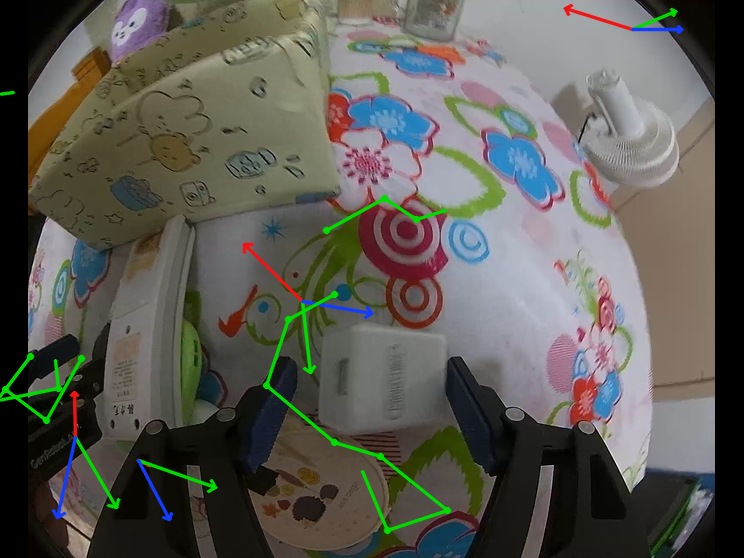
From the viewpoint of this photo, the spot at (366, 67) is 19.4 centimeters away.
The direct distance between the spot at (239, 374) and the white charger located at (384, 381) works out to 7.7 centimeters.
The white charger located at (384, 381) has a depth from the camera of 8.9 centimeters.
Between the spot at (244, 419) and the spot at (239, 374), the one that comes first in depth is the spot at (244, 419).
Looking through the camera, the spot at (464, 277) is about 13.8 centimeters away.
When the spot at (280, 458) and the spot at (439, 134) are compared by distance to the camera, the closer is the spot at (280, 458).
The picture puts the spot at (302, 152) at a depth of 9.9 centimeters.
